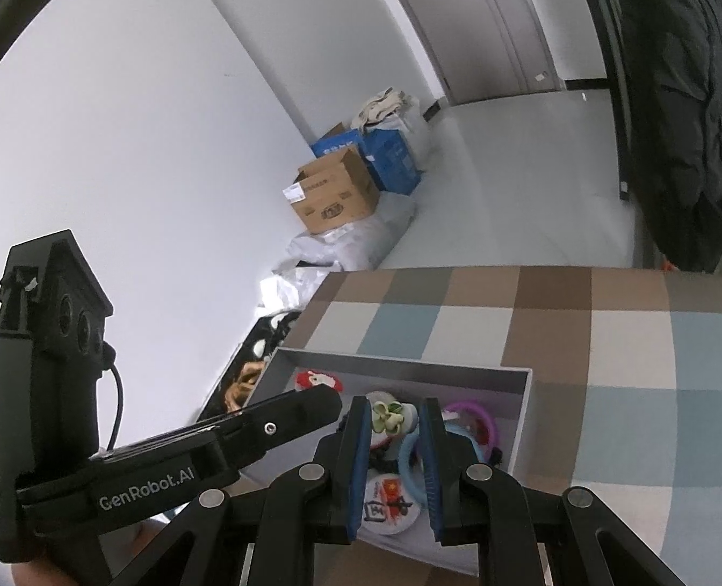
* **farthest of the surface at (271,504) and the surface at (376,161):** The surface at (376,161).
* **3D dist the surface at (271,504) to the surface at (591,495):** 8 centimeters.
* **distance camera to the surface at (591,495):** 5 centimeters.
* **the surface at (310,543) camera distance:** 6 centimeters.
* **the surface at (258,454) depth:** 11 centimeters.
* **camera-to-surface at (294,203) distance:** 114 centimeters.
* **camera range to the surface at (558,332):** 20 centimeters.
